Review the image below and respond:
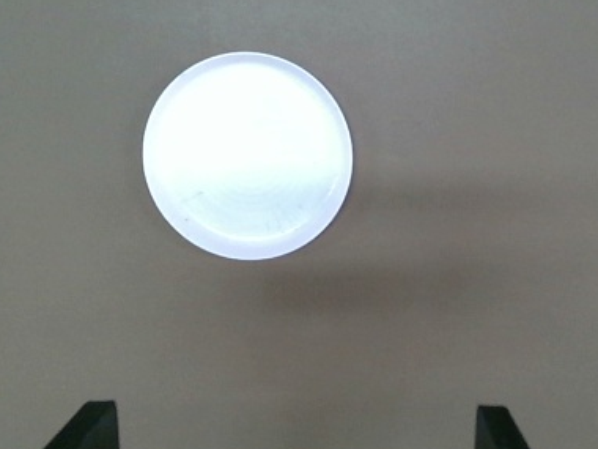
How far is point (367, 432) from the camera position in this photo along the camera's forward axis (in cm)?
61.0

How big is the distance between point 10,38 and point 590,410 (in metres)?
0.647

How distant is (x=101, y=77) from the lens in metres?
0.549

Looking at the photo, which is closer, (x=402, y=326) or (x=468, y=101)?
(x=468, y=101)

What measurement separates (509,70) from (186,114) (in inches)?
11.40

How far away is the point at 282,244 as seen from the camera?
562mm

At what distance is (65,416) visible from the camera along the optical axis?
627mm

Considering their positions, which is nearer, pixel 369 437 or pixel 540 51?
pixel 540 51

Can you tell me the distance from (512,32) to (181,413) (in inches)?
18.81

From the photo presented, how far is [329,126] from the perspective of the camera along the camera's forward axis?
1.757ft

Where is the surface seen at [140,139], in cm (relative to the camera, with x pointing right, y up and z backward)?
(-14.3, 7.7, -55.9)

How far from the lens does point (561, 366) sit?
58.3cm

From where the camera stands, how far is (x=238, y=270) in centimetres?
58.2

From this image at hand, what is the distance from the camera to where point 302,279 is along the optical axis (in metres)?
0.580

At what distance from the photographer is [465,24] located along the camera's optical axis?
519 millimetres

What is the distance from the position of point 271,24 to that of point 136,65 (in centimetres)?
12.6

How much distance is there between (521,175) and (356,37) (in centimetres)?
19.6

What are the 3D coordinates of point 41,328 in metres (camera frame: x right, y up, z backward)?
(-0.247, -0.099, -0.607)

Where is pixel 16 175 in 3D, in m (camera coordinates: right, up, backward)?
(-0.258, 0.045, -0.574)

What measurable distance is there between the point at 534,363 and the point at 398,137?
257 mm
